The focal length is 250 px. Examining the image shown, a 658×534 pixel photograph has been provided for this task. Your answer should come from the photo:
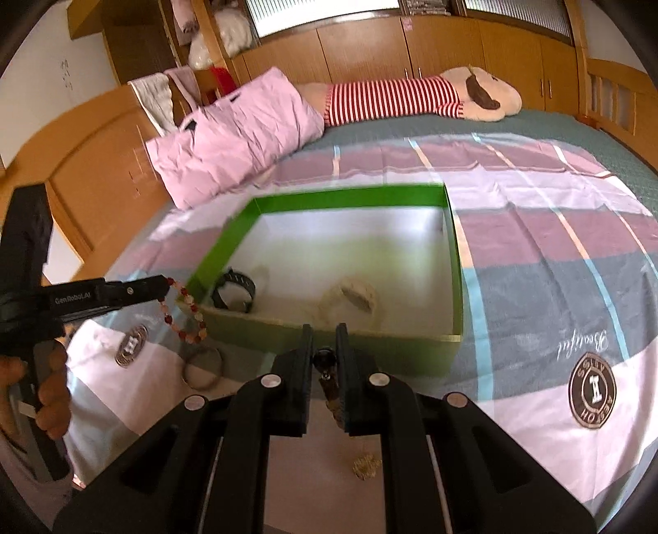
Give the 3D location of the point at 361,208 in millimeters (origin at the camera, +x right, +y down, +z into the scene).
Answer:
(48, -79, 327)

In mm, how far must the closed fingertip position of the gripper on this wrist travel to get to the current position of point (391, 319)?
132

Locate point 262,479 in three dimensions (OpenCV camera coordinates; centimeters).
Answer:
(-1.4, 4.7, 4.0)

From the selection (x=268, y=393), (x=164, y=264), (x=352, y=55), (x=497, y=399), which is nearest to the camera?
(x=268, y=393)

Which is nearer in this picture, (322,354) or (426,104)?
(322,354)

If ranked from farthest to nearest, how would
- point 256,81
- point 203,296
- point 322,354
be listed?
point 256,81, point 203,296, point 322,354

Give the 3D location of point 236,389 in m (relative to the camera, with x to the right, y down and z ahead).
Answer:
(-0.090, 0.124, 0.227)

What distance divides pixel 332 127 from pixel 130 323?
90.6cm

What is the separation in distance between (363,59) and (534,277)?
3.715 feet

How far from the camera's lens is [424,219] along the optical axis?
12.14 inches

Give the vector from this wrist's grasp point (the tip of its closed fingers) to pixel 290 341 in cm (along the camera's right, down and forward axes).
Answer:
(-3.1, 2.6, 8.0)

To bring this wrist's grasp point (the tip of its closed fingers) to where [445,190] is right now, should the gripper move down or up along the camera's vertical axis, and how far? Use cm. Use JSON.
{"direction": "up", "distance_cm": 12.5}

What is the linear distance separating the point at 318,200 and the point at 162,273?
1.108 ft

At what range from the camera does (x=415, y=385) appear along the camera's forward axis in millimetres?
190

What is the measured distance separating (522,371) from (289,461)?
220 mm

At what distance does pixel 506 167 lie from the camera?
39.7cm

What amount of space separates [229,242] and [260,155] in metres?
0.411

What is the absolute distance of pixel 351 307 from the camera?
266 mm

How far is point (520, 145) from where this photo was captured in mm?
448

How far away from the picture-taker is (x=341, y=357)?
9.1 cm

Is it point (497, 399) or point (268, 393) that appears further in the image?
point (497, 399)

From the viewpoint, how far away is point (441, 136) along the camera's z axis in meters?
0.552

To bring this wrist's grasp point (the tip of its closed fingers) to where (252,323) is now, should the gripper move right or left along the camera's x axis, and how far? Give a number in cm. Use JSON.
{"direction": "left", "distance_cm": 6.2}

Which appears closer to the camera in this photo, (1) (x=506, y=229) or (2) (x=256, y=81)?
(1) (x=506, y=229)

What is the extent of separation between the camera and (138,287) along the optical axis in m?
0.157

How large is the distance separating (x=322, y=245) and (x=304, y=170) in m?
0.310

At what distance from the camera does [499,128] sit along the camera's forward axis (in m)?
0.571
